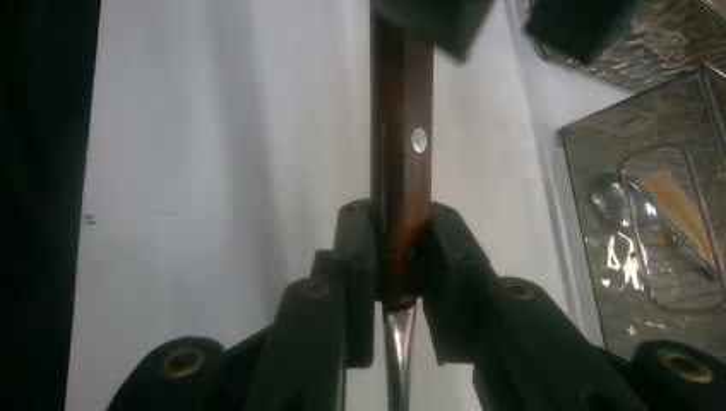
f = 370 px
**Is it more than 39mm from the camera to the fork at [399, 154]? Yes or no?**
Yes.

**Which one is more distant from the lens: the spot at [682, 168] or the spot at [404, 108]?**
spot at [682, 168]

**For this image, determine the depth of the spot at [230, 334]. Answer in mm.**
116

**Calculate the distance from the spot at [83, 238] to the fork at [399, 154]. Answer in mm.**
91

